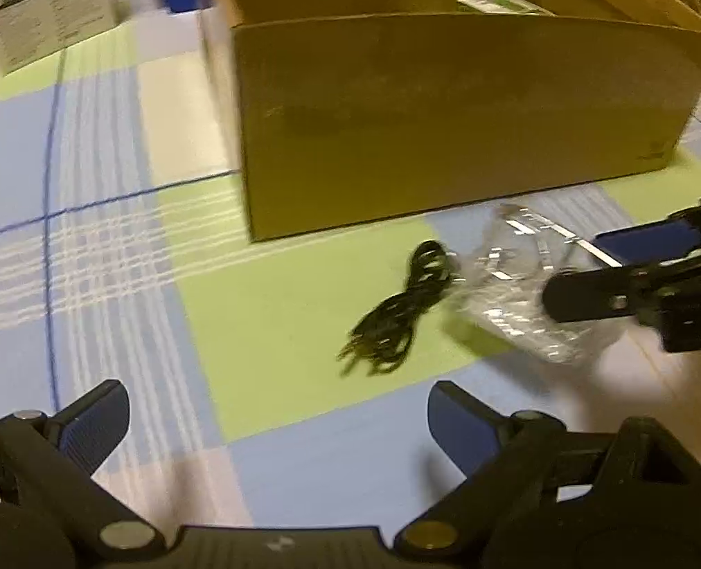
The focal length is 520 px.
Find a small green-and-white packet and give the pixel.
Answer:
(498, 3)

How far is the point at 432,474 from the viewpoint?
0.21m

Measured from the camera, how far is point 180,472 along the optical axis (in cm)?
20.3

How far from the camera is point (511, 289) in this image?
0.22 metres

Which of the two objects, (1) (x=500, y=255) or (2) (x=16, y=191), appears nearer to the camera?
(1) (x=500, y=255)

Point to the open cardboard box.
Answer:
(457,124)

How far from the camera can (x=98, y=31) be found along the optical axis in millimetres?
437

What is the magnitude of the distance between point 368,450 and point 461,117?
17.3 cm

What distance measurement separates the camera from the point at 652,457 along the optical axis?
0.08 meters

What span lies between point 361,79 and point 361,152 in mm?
44

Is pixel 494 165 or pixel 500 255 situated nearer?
pixel 500 255

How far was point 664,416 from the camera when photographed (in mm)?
237

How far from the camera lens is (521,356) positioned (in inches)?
10.05

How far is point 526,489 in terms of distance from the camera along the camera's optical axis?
0.07 meters

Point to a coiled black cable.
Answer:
(395, 312)

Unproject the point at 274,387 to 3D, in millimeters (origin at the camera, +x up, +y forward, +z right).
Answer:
(-48, 234, -34)

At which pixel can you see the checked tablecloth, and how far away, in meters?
(118, 248), 0.275 meters

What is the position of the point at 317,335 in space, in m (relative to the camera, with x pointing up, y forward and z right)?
(-0.025, 0.254, -0.016)

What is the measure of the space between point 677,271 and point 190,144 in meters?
0.31

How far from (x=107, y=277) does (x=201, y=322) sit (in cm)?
6.4
